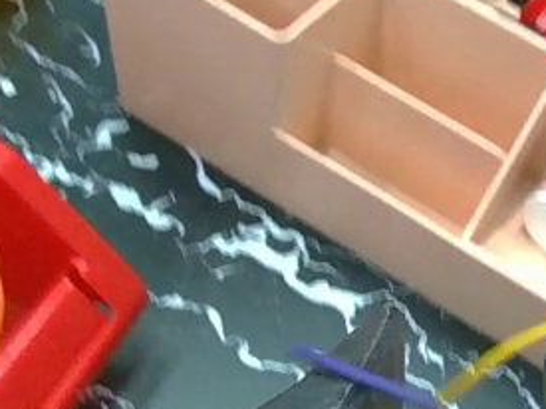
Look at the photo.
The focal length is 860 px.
Compute the depth of the spot at pixel (423, 112) in camera coordinates. (Unit: cm) A rough figure will do. Say it as you would aloud.
thirty-one centimetres
Say how far the spot at pixel (207, 340) is from the spot at pixel (233, 235). (Unit: cm) A rough figure will do. Say it as you would aloud.
five centimetres
what depth is the spot at pixel (233, 235) at
(Unit: cm) A rough figure will do. Say it as you would aloud.
thirty-five centimetres
does the spot at pixel (207, 340) exceed 41 centimetres in distance from the camera
no
If I'm looking through this camera, how far away is the spot at pixel (435, 6) in cm? A rough figure will do. Say it as you would aloud.
thirty-two centimetres
